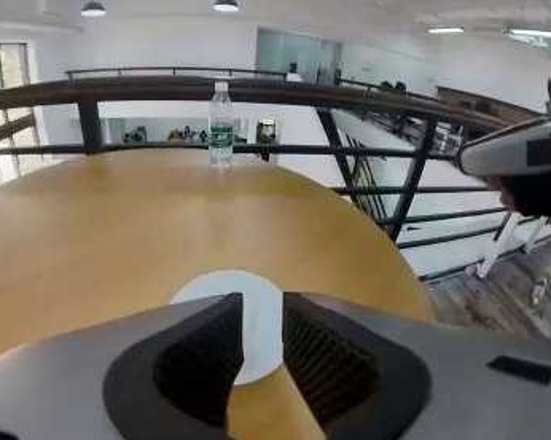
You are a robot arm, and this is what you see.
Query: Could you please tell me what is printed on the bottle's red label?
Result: The label on the bottle is actually green, not red.
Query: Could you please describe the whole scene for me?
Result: A gripper is reaching over a rounded wooden table with a white disc and a clear plastic bottle with a green label on it. Behind the table, dark railings overlook an open, white-walled interior with hanging lamps. Part of another device is visible at the right edge.
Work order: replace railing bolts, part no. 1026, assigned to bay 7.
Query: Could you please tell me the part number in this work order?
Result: Part no. 1026.
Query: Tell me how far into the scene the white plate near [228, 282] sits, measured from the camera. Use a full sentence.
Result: The distance between the lens and the white plate near [228, 282] is 1.1ft.
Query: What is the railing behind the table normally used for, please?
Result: Keeping people from falling.
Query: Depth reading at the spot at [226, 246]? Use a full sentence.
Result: Along the camera's viewing axis, the spot at [226, 246] is 1.3ft out.
